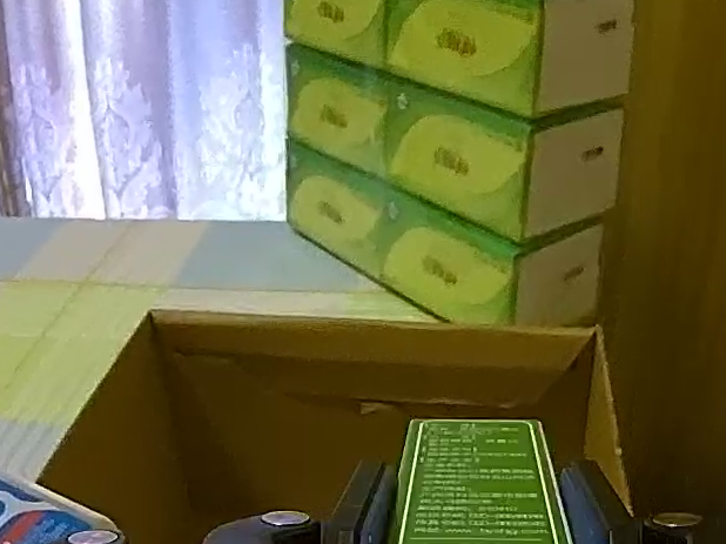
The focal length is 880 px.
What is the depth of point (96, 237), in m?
0.730
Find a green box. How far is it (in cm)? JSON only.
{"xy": [516, 32], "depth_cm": 50.1}
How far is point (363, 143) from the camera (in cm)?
63.7
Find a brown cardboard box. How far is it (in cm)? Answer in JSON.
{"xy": [216, 420], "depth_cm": 42.1}
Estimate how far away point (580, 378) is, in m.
0.399
